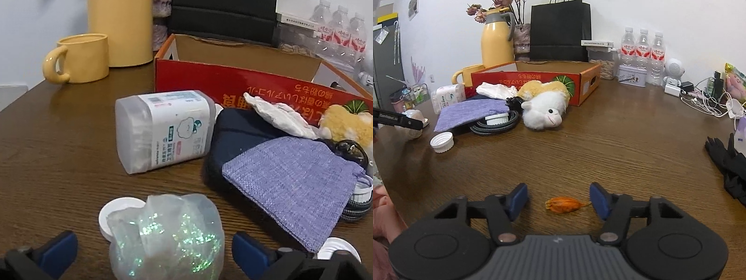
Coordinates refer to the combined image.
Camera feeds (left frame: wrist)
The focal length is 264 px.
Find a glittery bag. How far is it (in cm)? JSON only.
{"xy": [166, 250], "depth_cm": 11.6}
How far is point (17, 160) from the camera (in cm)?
26.0
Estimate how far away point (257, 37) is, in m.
0.553
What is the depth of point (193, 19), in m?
0.567
